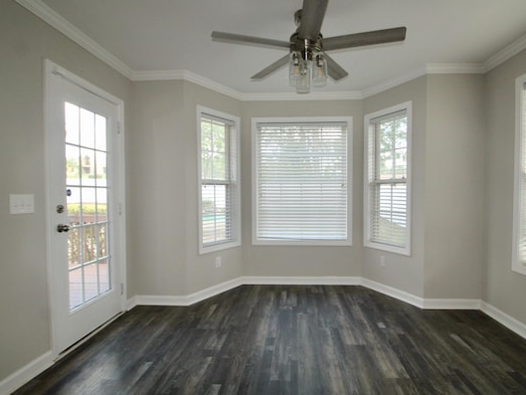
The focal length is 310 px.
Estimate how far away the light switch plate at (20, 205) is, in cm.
202.9
